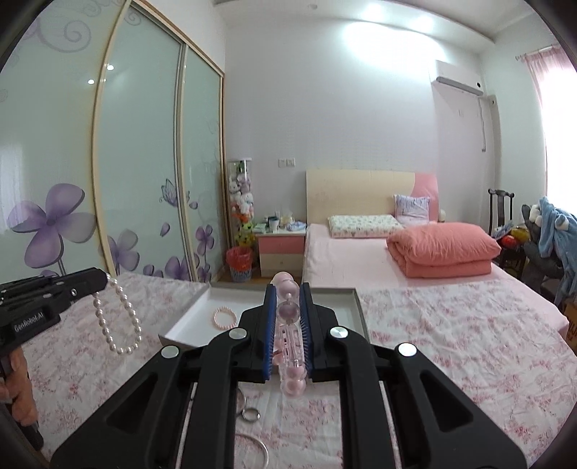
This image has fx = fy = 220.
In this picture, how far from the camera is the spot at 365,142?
The depth of the spot at 365,142 is 6.9 feet.
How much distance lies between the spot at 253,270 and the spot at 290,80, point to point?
The spot at 253,270 and the spot at 290,80 are 6.8 feet apart.
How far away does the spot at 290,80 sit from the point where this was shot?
The spot at 290,80 sits 6.5 feet from the camera.
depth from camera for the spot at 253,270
The spot at 253,270 is at a depth of 7.5 feet.
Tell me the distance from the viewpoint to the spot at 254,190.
The camera sees the spot at 254,190 at a depth of 7.7 feet.
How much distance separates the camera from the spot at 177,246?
The spot at 177,246 lies at roughly 4.9 feet from the camera.
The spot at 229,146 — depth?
Relative to the camera, the spot at 229,146 sits at a depth of 7.4 feet.
